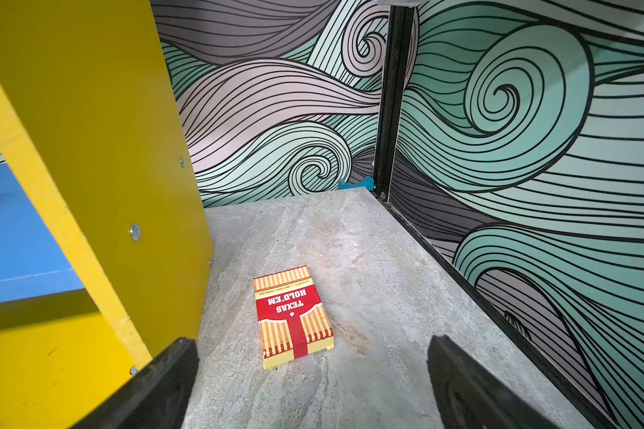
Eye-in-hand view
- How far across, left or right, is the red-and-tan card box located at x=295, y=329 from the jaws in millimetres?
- Left 12mm
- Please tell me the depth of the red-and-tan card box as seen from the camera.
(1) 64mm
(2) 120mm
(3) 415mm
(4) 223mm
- 4
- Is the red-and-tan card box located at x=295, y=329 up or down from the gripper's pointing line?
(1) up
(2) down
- 2
